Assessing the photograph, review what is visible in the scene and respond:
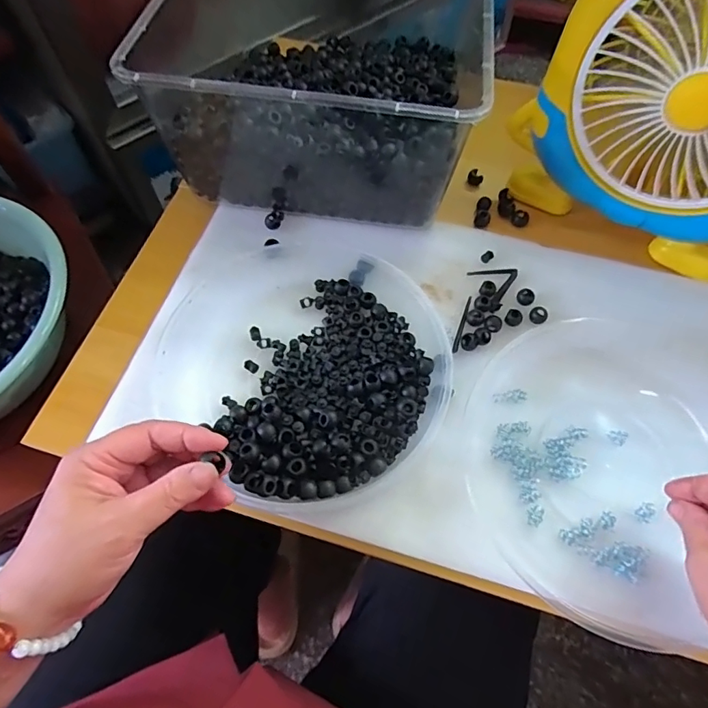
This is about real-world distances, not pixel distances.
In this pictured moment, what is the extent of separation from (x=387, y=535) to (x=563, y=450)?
0.511ft

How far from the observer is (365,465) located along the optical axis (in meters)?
0.356

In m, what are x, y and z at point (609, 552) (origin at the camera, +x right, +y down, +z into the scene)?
(0.186, 0.145, 0.349)

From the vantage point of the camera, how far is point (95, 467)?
0.267 meters

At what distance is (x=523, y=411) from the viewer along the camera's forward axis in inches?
15.64

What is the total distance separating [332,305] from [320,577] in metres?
0.591

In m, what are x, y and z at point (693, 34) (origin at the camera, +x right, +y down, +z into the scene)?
(0.258, -0.243, 0.364)

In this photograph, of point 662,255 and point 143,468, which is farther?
point 662,255

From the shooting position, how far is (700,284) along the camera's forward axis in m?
0.473

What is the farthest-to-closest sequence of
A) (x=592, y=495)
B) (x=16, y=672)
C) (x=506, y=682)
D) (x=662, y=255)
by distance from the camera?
1. (x=662, y=255)
2. (x=506, y=682)
3. (x=592, y=495)
4. (x=16, y=672)

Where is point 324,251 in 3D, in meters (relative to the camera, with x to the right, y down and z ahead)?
(-0.029, -0.099, 0.465)

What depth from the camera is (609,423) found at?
15.51 inches

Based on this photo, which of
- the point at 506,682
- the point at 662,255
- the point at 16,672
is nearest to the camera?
the point at 16,672

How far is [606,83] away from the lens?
1.381ft

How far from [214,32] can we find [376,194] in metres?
1.351

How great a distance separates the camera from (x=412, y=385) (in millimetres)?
394

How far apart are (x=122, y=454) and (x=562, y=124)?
47.4 cm

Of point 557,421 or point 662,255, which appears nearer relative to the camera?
point 557,421

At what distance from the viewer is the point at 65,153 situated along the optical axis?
40.92 inches

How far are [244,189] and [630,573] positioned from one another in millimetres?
472

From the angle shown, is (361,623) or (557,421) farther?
(361,623)

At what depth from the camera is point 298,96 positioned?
1.226 feet

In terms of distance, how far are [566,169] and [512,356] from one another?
0.217 m
